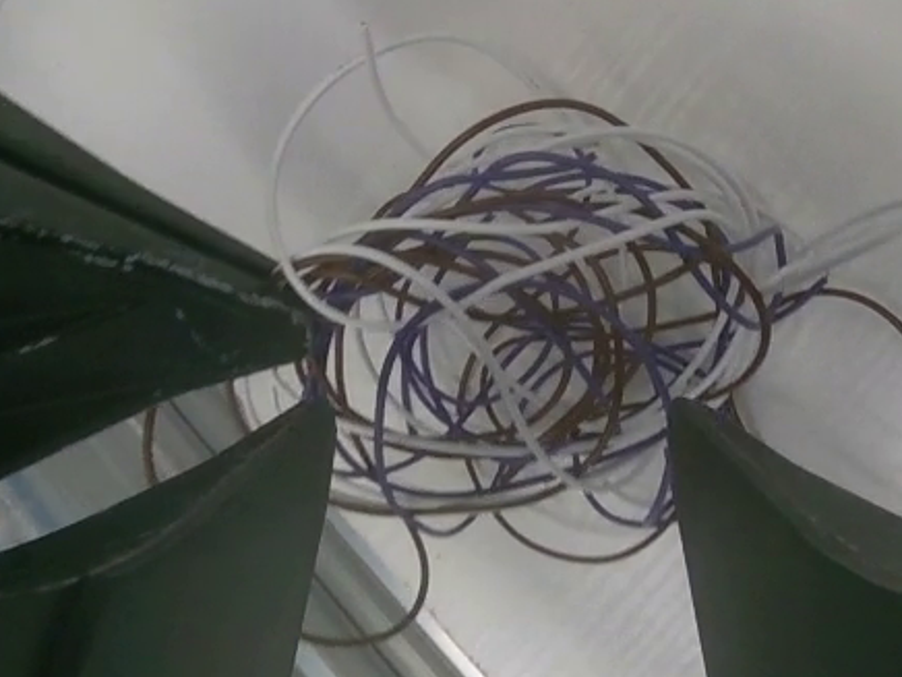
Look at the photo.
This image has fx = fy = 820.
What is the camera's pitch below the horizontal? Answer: Approx. 64 degrees.
